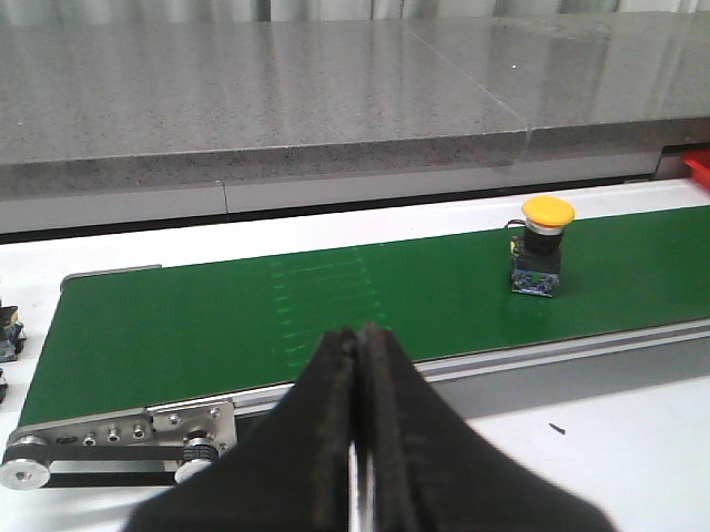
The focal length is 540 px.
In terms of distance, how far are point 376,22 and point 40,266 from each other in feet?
2.783

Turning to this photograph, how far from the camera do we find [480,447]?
73 mm

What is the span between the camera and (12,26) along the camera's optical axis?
1041mm

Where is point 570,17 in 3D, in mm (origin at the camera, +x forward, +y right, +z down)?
(1235, 483, -505)

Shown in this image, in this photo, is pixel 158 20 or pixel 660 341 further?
pixel 158 20

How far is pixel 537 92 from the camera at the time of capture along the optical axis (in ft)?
2.574

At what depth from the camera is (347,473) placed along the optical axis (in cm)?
7.9

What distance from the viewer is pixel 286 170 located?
0.633 metres

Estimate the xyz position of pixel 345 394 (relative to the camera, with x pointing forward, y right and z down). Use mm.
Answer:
(91, -2, 26)

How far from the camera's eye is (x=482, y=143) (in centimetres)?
66.6

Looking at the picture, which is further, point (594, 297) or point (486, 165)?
point (486, 165)

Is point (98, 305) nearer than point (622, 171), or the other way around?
point (98, 305)

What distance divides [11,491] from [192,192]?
13.78 inches

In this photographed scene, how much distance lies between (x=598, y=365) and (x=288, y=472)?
0.469 metres

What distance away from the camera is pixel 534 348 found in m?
0.397

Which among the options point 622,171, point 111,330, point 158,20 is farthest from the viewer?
point 158,20

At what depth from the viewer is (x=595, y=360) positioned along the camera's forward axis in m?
0.476

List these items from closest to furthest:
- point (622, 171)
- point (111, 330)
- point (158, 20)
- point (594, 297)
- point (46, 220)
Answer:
point (111, 330), point (594, 297), point (46, 220), point (622, 171), point (158, 20)

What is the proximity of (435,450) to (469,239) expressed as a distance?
44.8 cm

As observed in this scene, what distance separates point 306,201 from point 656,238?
1.248 feet

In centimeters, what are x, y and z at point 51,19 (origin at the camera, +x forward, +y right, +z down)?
(105.1, -58.3, -42.6)

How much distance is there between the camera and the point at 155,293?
438 mm

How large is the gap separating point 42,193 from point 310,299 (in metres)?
0.350
